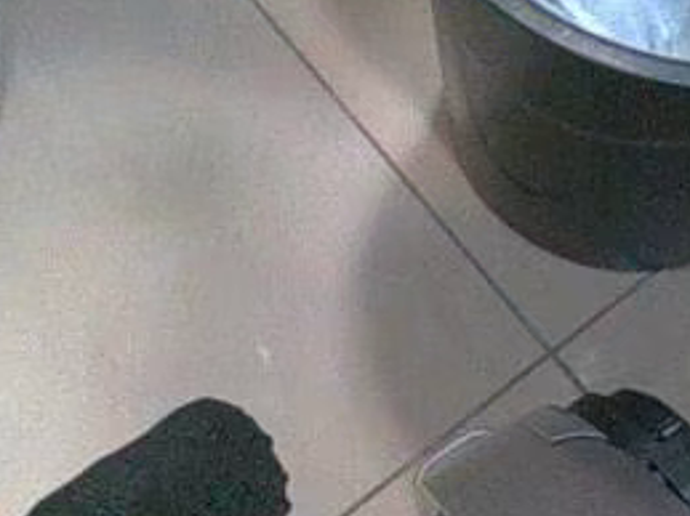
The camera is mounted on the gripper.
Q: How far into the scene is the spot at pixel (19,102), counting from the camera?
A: Approx. 68.6 cm
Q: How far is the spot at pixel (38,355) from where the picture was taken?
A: Approx. 63.6 cm
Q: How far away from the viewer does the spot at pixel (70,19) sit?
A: Approx. 70.1 cm
